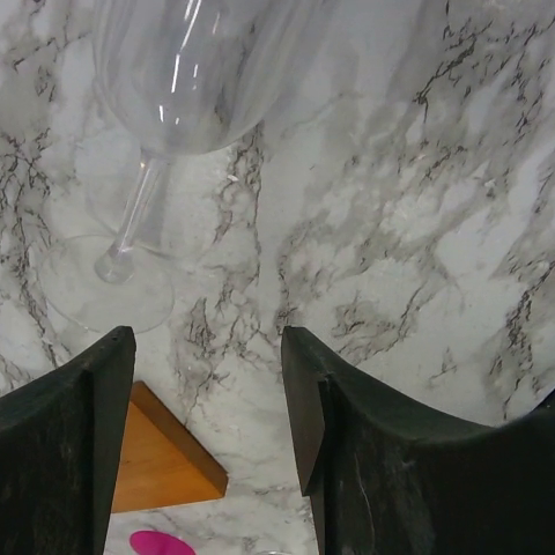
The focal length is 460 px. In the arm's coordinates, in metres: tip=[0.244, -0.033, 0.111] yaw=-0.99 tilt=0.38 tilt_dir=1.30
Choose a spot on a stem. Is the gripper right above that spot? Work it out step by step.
Stem: at (115, 266)
Going straight down, the gripper lands at: (262, 208)
Gap right in the picture ≈ -0.086 m
Gap up in the picture ≈ -0.046 m
Picture right, in the arm's axes = (cos(yaw), sin(yaw)) = (cos(-0.99), sin(-0.99)) = (0.549, -0.836)
Picture up, in the arm's axes = (-sin(yaw), cos(yaw)) = (0.836, 0.549)
Move = gap right * picture right + gap up * picture up = -0.086 * (0.549, -0.836) + (-0.046) * (0.836, 0.549) = (-0.086, 0.047) m
Goal = tip + move = (0.244, -0.033) + (-0.086, 0.047) = (0.158, 0.014) m
Length of the move = sqrt((-0.086)^2 + 0.047^2) = 0.098 m
Lined up (within 0.02 m)? 0.098 >= 0.02, so no
